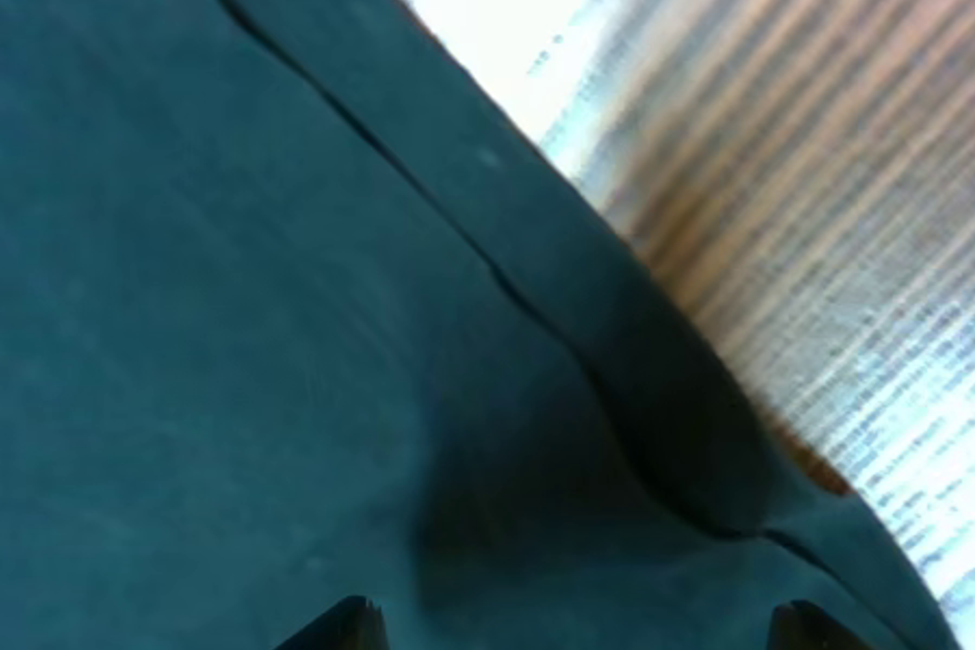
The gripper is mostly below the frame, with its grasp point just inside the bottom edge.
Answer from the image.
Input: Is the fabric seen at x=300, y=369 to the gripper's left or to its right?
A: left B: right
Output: A
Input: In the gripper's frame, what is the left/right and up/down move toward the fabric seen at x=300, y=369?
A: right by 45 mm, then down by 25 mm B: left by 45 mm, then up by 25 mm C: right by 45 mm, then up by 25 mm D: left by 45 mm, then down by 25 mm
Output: B
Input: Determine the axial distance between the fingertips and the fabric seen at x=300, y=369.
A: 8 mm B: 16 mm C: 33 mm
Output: C
